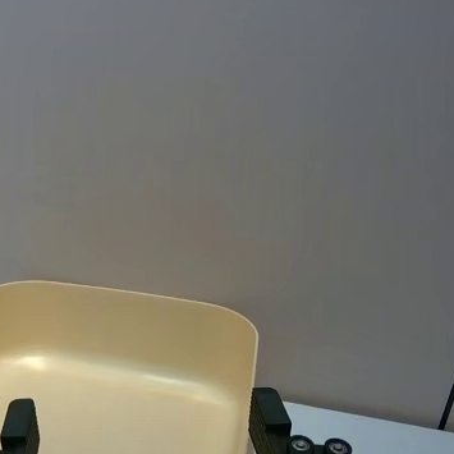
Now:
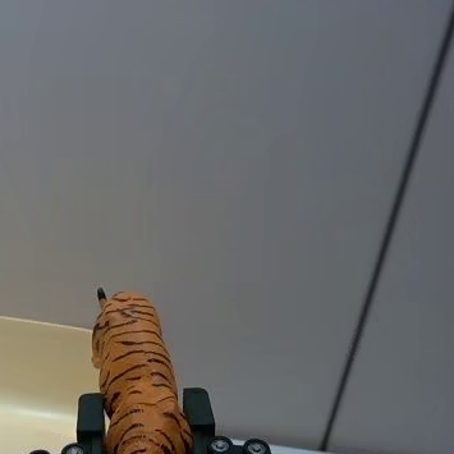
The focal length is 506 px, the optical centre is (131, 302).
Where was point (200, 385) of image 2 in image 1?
[316, 361]
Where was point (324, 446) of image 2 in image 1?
[443, 426]
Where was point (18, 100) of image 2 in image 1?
[159, 100]
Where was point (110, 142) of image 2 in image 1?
[239, 133]
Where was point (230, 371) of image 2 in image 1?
[347, 348]
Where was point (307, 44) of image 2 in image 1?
[433, 32]
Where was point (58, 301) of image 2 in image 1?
[185, 279]
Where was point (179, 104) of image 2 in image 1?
[305, 96]
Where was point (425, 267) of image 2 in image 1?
out of view
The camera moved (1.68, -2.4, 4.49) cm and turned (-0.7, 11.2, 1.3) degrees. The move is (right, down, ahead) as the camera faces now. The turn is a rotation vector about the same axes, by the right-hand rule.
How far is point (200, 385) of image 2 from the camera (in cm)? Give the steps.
Same point in image 1: (316, 361)
Lens distortion: small
Without the rotation = (316, 361) rotated by (0.7, -11.2, -1.3) degrees = (211, 349)
Parallax in y = 349 - 385 = -36 px
Pixels from centre = 349 - 302 = 47 px
Depth = (focal length * move down - pixels from centre * move ahead) / parallax = (506 * (-2.4) - 47 * 4.49) / (-36) = (-1214.4 - 211.03) / (-36) = -1425.43 / (-36) = 39.6 cm
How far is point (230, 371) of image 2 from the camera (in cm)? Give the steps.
Same point in image 1: (347, 348)
Lens distortion: small
Without the rotation = (347, 348) rotated by (0.7, -11.2, -1.3) degrees = (238, 336)
Parallax in y = 336 - 371 = -35 px
Pixels from centre = 336 - 302 = 34 px
Depth = (focal length * move down - pixels from centre * move ahead) / parallax = (506 * (-2.4) - 34 * 4.49) / (-35) = (-1214.4 - 152.66) / (-35) = -1367.06 / (-35) = 39.1 cm
